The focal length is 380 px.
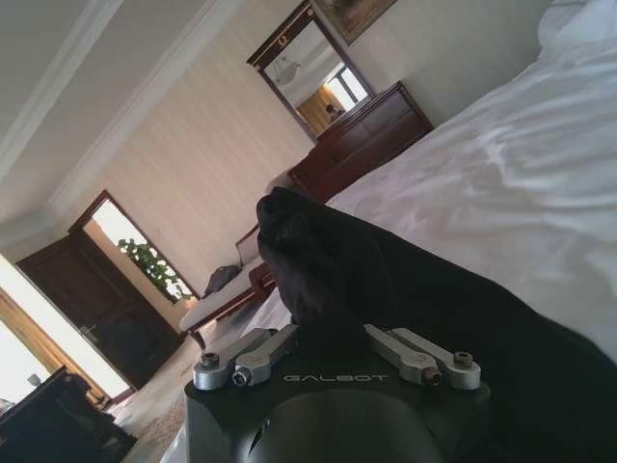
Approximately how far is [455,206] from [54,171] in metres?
4.488

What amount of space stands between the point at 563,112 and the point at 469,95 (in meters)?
2.811

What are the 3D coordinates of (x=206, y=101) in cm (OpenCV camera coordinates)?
(-96.9, -131.8, 372.6)

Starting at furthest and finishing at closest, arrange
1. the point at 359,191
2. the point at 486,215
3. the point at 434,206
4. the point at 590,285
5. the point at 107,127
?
1. the point at 107,127
2. the point at 359,191
3. the point at 434,206
4. the point at 486,215
5. the point at 590,285

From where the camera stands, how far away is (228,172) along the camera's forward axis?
394.0cm

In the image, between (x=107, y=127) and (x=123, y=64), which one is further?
(x=107, y=127)

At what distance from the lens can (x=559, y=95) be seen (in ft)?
2.327

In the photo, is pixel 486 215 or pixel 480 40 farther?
pixel 480 40

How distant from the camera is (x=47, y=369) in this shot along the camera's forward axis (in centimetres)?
424.3

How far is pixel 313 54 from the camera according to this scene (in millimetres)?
3282

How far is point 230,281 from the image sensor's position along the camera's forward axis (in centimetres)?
374.1

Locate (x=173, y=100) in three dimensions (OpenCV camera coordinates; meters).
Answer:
(-1.336, -1.362, 3.816)

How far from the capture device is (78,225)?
476.4cm

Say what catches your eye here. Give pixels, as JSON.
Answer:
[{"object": "cloth", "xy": [328, 261]}]

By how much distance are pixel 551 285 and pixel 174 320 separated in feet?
17.499

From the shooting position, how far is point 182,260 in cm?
451.2

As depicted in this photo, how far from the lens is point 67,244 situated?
472.5 centimetres

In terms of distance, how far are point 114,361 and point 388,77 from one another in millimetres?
4236
